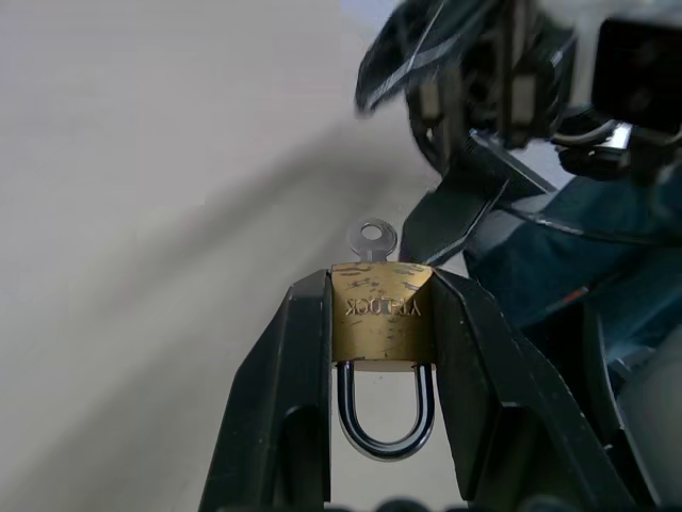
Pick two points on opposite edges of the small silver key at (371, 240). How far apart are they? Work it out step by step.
Physical size: about 1.3 cm
Endpoints: (348, 240), (396, 240)
Size in pixels = 396 - 348 = 48 px
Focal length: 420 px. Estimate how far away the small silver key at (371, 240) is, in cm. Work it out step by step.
Distance = focal length * physical size / size in pixels = 420 * 1.3 / 48 = 11.4 cm
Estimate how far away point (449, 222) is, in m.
0.17
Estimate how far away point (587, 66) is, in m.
0.16
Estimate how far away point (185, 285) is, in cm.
22.8
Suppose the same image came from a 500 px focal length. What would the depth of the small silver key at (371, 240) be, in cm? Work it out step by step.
Distance = focal length * physical size / size in pixels = 500 * 1.3 / 48 = 13.5 cm
